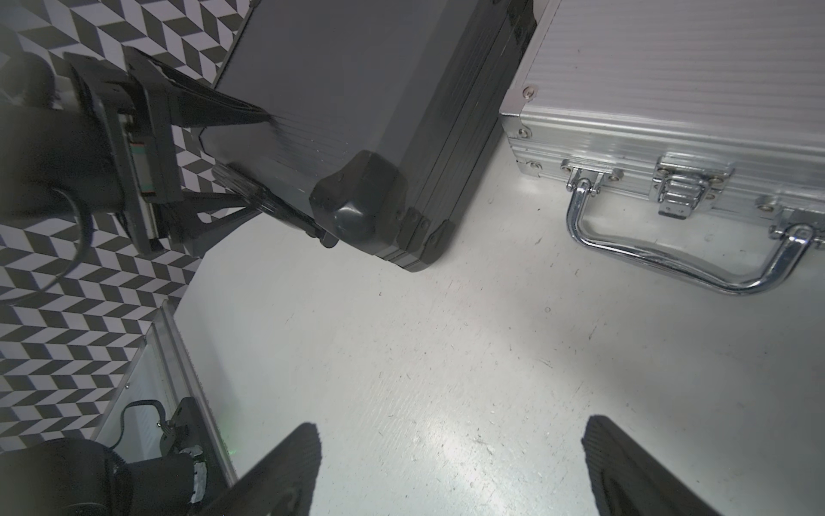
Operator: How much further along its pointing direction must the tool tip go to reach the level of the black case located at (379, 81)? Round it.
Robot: Still 15 centimeters.
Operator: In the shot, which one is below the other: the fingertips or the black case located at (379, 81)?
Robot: In the shot, the fingertips are below the black case located at (379, 81).
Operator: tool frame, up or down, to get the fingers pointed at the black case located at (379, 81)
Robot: You'd move up.
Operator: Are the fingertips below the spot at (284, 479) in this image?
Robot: Nope.
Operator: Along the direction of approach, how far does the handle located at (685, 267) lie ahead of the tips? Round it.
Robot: Around 8 centimeters to go.
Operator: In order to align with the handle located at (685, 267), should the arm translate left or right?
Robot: I'm going with right.
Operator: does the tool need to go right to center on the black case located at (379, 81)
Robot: nope
